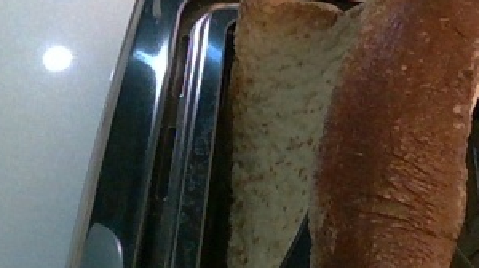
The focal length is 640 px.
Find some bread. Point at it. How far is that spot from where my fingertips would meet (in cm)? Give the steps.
Where the fingertips would meet: pixel (361, 203), depth ≈ 10.0 cm
Bread: pixel (436, 18), depth ≈ 8.1 cm
Ahead = object depth - fingertip depth = 8.1 - 10.0 = -1.9 cm
Right of the fingertips ≈ 0.8 cm
Down from the fingertips ≈ -2.8 cm
Straight-line distance = sqrt(ahead^2 + right^2 + down^2) = sqrt((-1.9)^2 + 0.8^2 + (-2.8)^2) = 3.5 cm
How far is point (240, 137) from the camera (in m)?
0.173
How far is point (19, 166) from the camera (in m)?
0.368
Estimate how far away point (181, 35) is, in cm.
19.9
